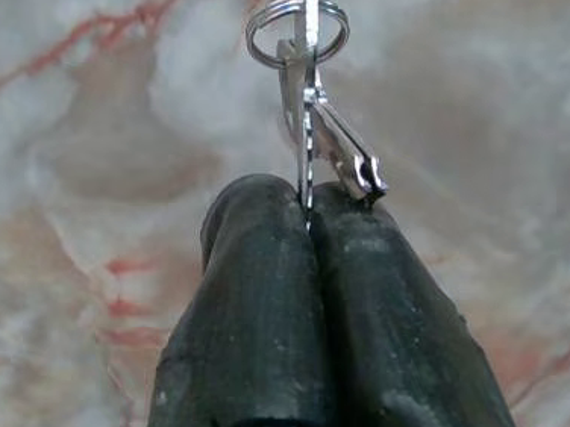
Depth estimate for the spot at pixel <223, 38>, please.
1. 8.2 inches
2. 4.1 inches
3. 1.0 inches
4. 2.0 inches
Answer: 1.
How far is the spot at pixel <73, 135> beyond the spot at pixel <353, 342> as seen from the camera?
1. 6.2 inches
2. 3.3 inches
3. 11.6 inches
Answer: 1.
Relative to the camera, is the spot at pixel <416, 265> nearer than the spot at pixel <150, 274>?
1. No
2. Yes
Answer: 2.
